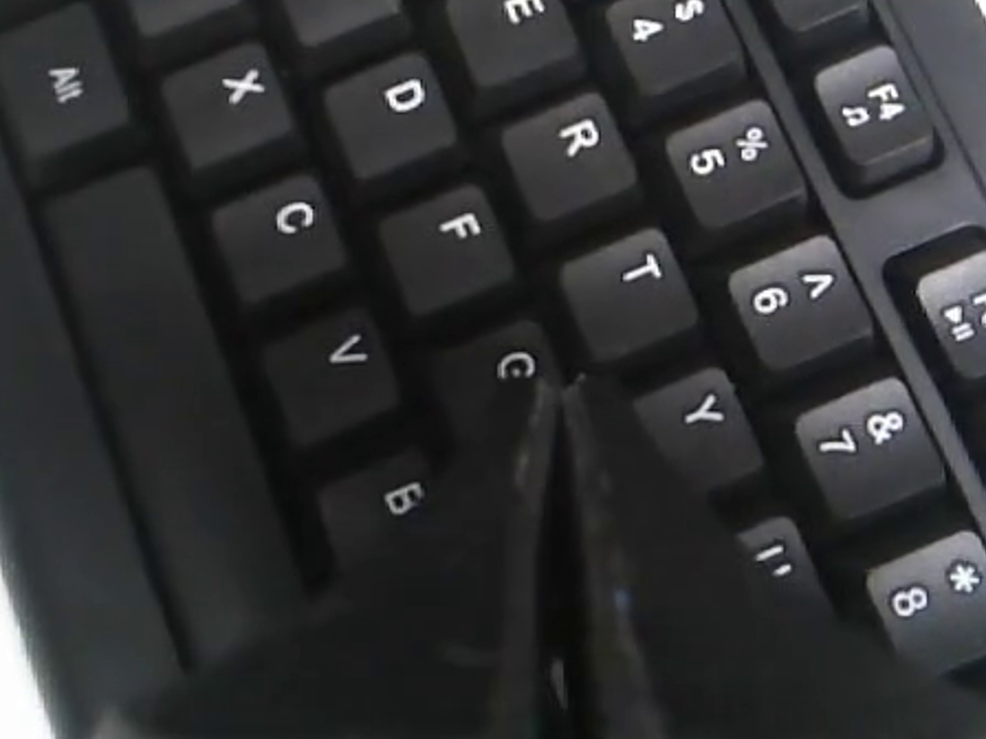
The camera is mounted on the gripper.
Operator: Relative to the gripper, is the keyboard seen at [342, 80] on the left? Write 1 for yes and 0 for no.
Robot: 1
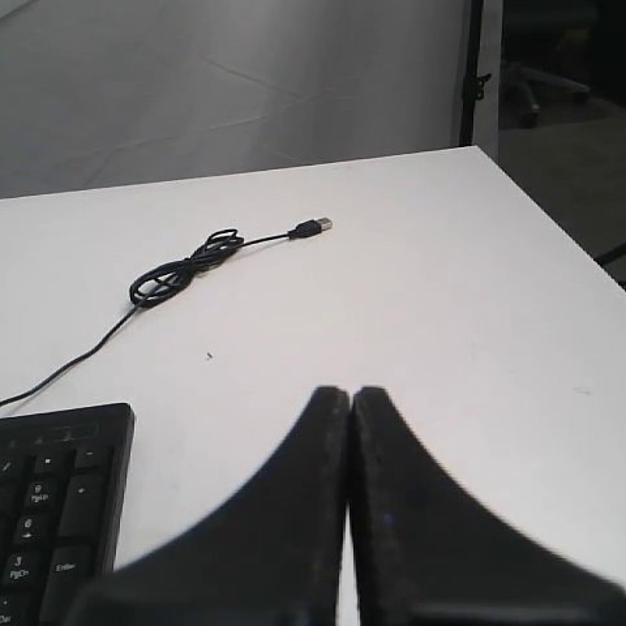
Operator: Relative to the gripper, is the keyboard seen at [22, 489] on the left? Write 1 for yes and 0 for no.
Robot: 1
